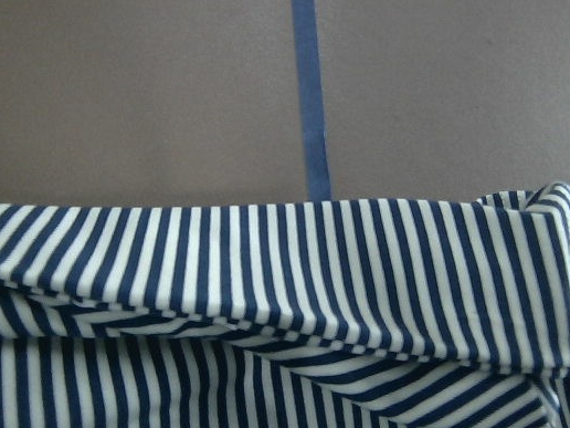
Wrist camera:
The spot at pixel [368, 402] has a depth from the camera of 6.6 inches.
Between the spot at pixel [477, 6] and the spot at pixel [454, 395], the one closer to the camera is the spot at pixel [454, 395].
From where the picture was taken, the spot at pixel [148, 426] is about 6.2 inches away.
Between the spot at pixel [148, 426] and the spot at pixel [445, 413], the distance is 3.7 inches.
The spot at pixel [212, 351] lies at roughly 6.5 inches from the camera.
Along the camera's viewing axis, the spot at pixel [86, 110] is 6.9 inches out.
As the crow flies, the spot at pixel [212, 351] to the spot at pixel [454, 395] is 3.1 inches.
